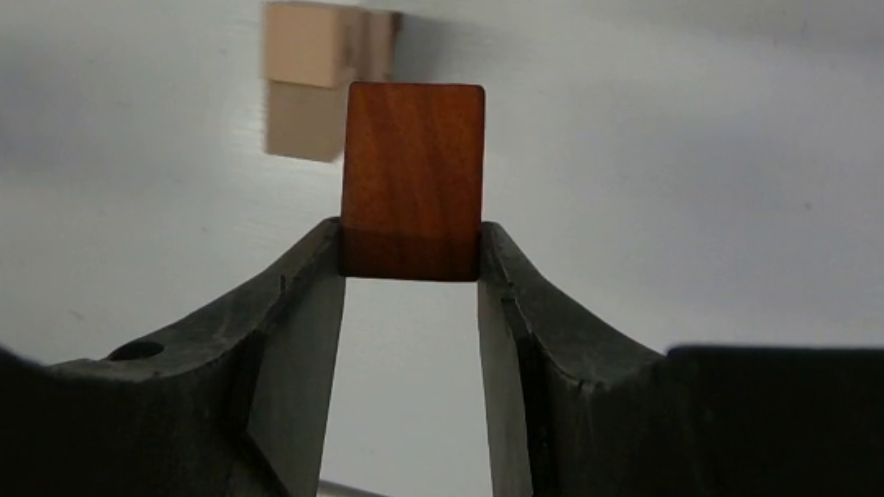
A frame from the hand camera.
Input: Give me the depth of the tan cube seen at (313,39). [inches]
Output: about 9.6 inches
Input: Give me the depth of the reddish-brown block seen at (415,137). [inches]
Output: about 5.6 inches
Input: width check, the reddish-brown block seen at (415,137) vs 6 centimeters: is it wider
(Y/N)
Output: N
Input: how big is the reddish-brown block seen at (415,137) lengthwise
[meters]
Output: about 0.042 meters
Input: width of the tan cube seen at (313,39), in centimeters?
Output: about 3.6 centimeters
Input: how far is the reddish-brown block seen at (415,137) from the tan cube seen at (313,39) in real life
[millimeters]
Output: about 118 millimeters
